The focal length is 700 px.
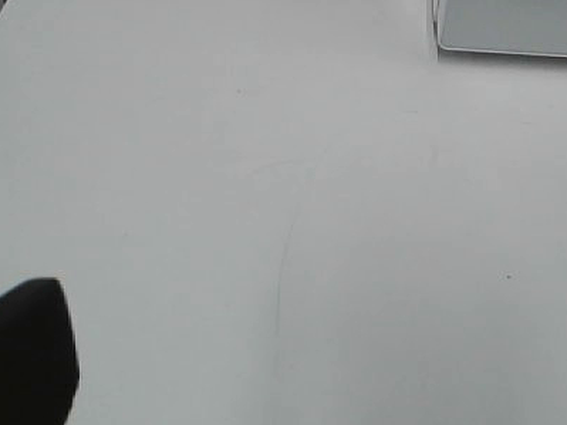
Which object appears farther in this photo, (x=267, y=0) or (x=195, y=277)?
(x=267, y=0)

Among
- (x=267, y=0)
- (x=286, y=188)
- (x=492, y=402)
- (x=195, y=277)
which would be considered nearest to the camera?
(x=492, y=402)

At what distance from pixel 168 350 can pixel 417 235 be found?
159mm

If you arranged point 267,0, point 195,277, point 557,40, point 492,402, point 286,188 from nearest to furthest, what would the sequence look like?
point 492,402 → point 195,277 → point 286,188 → point 557,40 → point 267,0

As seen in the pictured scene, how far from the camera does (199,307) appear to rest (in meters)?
0.403

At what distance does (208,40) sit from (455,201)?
0.235 meters

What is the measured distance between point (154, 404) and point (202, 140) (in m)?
0.184

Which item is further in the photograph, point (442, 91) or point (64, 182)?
point (442, 91)

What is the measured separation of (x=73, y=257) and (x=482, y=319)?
239mm

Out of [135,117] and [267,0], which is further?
[267,0]

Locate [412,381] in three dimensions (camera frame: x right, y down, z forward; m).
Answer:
(0.068, 0.089, 0.371)

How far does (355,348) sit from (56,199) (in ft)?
0.692

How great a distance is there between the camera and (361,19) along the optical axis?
0.558 m

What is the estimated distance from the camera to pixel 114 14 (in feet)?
1.862

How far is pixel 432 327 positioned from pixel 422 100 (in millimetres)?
183

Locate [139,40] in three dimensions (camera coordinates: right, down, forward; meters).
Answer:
(-0.110, -0.133, 0.548)

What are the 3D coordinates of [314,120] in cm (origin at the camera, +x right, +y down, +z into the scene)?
(2.2, -6.5, 49.1)

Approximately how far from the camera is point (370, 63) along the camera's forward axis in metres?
0.525

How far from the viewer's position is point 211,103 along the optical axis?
503 mm

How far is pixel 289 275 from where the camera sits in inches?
16.29

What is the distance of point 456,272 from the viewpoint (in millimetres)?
410

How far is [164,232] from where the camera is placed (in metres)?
0.436

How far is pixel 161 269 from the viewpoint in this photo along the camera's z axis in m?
0.420
